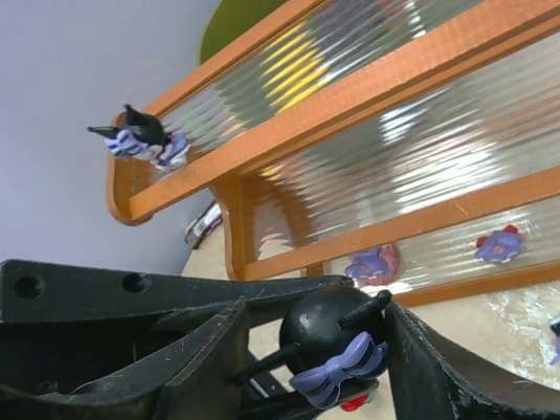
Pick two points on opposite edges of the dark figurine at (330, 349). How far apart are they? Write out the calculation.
Real size ≈ 3.4 cm
Edges: (286, 314), (369, 380)
Size in pixels = √((369 - 286)² + (380 - 314)²) = 106 px
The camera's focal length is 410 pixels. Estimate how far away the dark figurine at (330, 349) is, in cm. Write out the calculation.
Distance from the camera = focal length · real size / size in pixels = 410 · 3.4 / 106 = 13.2 cm
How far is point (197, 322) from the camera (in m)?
0.154
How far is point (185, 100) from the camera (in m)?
0.336
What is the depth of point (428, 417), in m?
0.088
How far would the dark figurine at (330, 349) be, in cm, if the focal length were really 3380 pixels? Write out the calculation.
Distance from the camera = focal length · real size / size in pixels = 3380 · 3.4 / 106 = 108.4 cm
